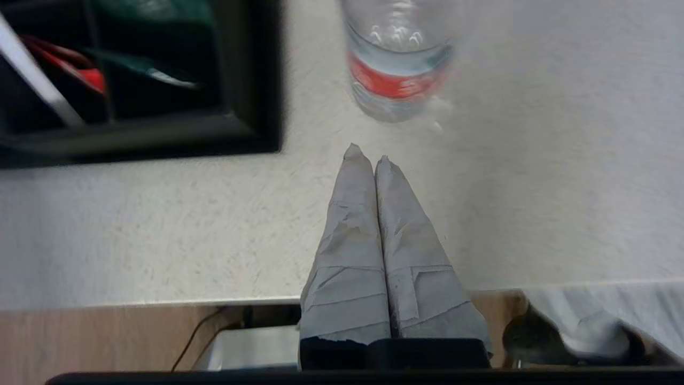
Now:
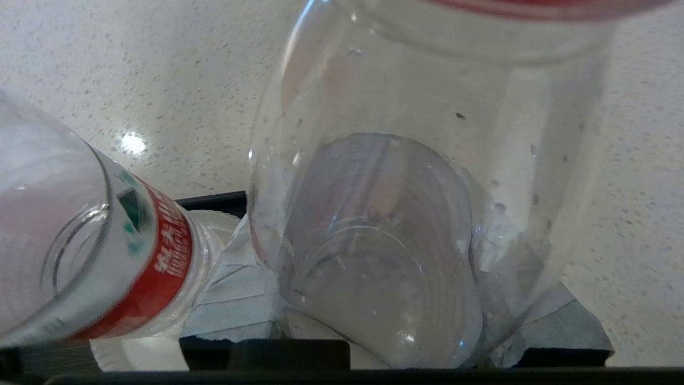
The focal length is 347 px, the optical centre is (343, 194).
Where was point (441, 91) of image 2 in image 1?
out of view
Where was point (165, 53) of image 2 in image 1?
out of view
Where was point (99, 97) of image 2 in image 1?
out of view
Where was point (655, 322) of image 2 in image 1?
out of view
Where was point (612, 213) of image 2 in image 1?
out of view
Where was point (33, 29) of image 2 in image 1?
out of view
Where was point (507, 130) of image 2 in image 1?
out of view
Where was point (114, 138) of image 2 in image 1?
out of view
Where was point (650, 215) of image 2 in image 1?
out of view
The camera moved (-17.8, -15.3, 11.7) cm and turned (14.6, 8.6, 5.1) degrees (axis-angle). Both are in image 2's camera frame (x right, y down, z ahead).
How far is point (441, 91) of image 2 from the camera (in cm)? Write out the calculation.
Match in image 1: out of view, so can't triangulate
Estimated depth ~ 22.2 cm
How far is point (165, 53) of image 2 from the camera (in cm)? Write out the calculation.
Match in image 1: out of view, so can't triangulate
Estimated depth ~ 22.7 cm
